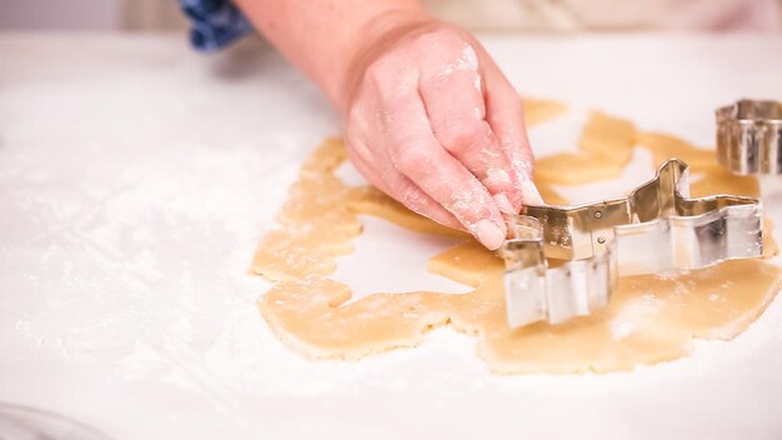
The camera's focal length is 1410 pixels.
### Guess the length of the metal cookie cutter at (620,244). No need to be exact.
Around 10cm

